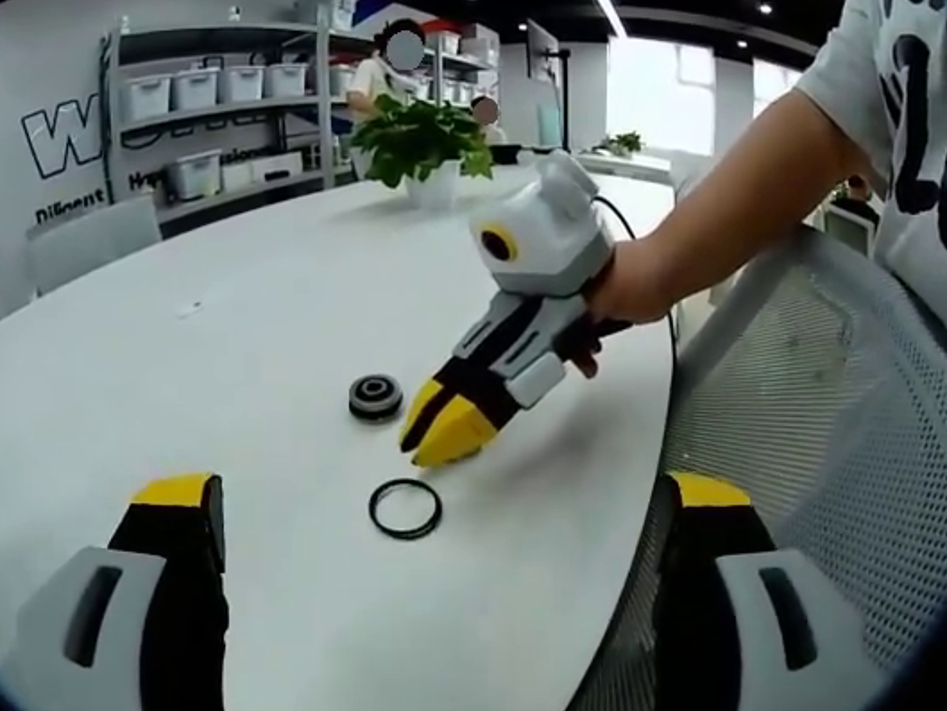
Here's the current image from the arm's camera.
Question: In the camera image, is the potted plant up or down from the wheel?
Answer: Up.

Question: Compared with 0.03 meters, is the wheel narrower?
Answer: No.

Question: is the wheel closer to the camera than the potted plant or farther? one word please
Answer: Closer.

